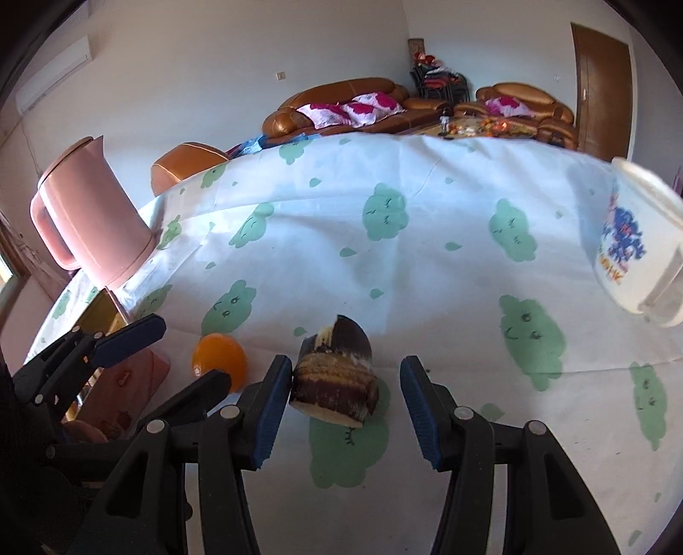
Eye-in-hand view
Tell me how far into the scene point (456, 293) sits, measured from the camera. Write numbers in words.
Sixteen centimetres
Tell me if point (384, 518) is nearer to the camera than 5 centimetres. (yes/no)
No
Please report the distance between the lens and point (300, 132). Write numbers in words.
One hundred ninety centimetres
